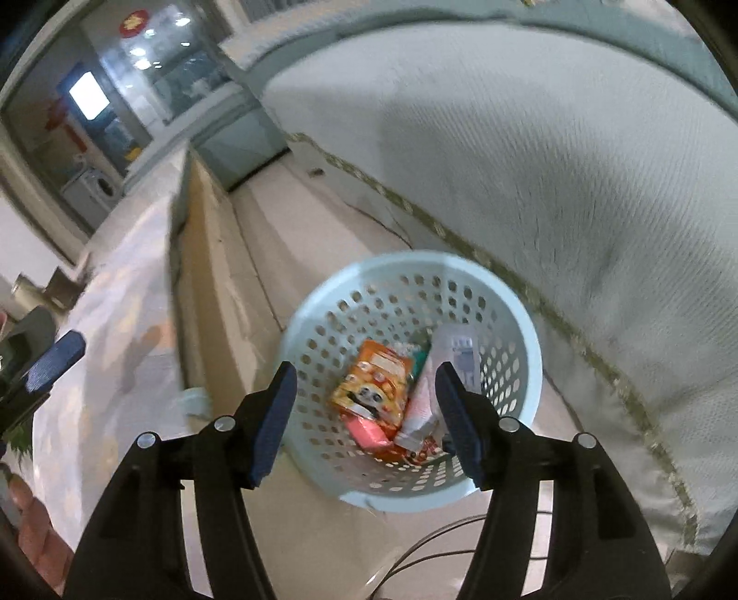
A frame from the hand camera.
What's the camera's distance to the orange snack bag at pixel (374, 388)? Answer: Roughly 0.34 m from the viewpoint.
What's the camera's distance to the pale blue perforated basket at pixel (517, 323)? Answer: Roughly 0.24 m from the viewpoint.
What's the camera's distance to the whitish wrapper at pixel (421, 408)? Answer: Roughly 0.34 m from the viewpoint.
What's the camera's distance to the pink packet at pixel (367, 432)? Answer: Roughly 0.32 m from the viewpoint.
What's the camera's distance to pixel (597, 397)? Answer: Roughly 0.26 m from the viewpoint.
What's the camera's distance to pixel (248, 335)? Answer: Roughly 0.39 m from the viewpoint.
